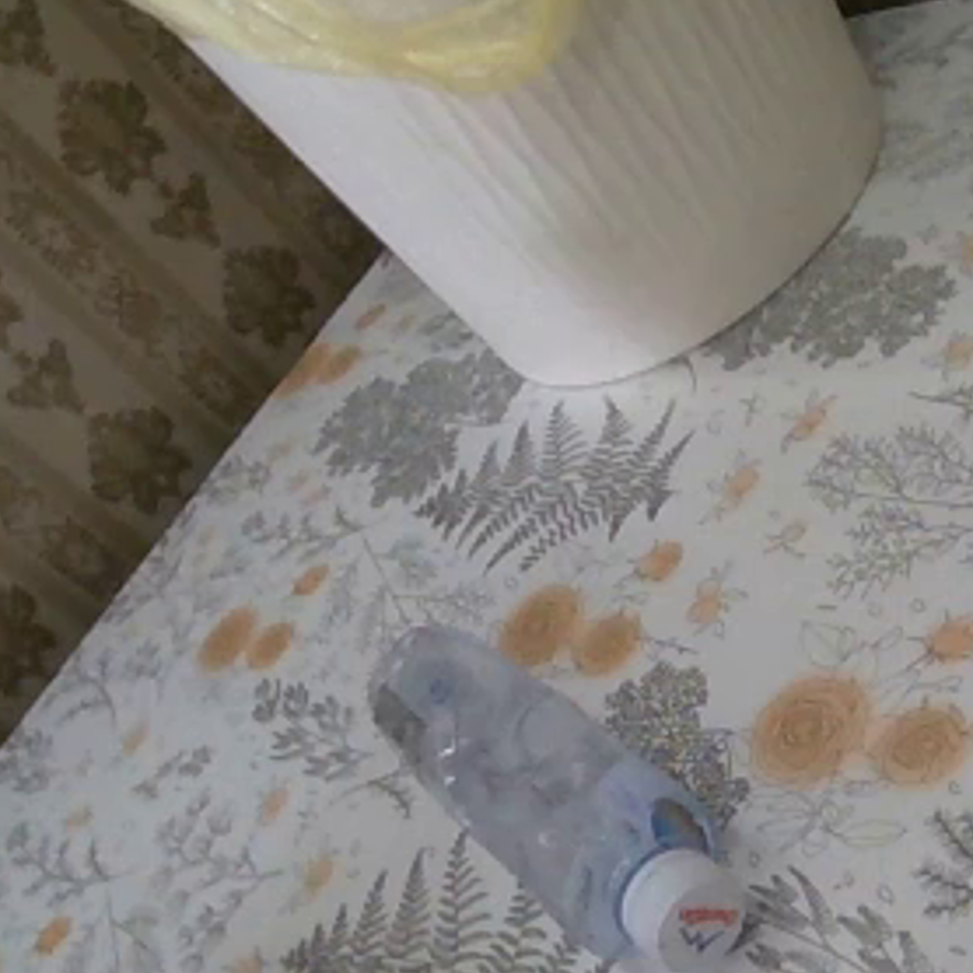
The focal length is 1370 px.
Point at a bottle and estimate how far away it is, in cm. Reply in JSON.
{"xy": [593, 831], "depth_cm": 42.2}
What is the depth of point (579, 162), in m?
0.525
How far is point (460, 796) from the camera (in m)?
0.456
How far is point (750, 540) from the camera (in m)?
0.509
